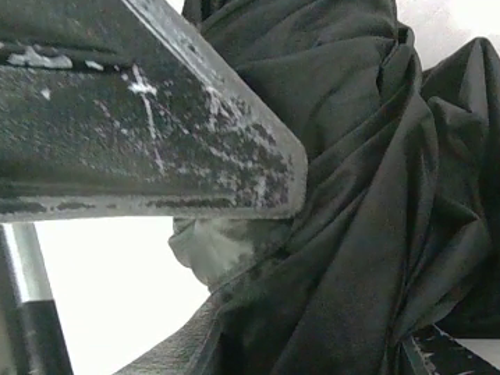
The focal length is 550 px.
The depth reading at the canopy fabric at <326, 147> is 113 mm.
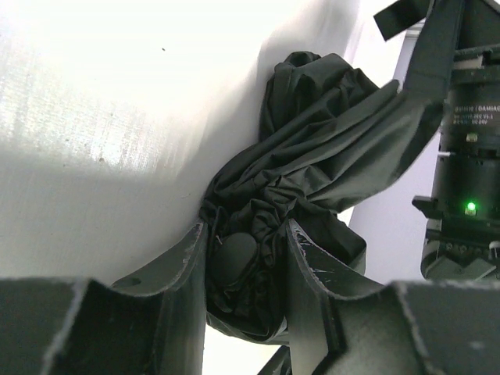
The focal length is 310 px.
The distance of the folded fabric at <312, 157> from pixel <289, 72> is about 53 mm.
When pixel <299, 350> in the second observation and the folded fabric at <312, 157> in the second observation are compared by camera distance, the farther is the folded fabric at <312, 157> in the second observation.
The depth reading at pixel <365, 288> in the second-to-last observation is 102 mm.
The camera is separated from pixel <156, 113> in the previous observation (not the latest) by 91 mm.
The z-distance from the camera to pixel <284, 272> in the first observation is 107 mm.
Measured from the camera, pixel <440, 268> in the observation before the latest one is 111 mm away.
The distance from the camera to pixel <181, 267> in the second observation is 88 mm.
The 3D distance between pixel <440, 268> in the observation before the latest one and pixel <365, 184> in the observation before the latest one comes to 24 mm.
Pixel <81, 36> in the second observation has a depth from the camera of 77 mm.
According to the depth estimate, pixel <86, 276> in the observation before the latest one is 285 mm from the camera.
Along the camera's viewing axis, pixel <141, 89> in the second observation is 98 mm out.
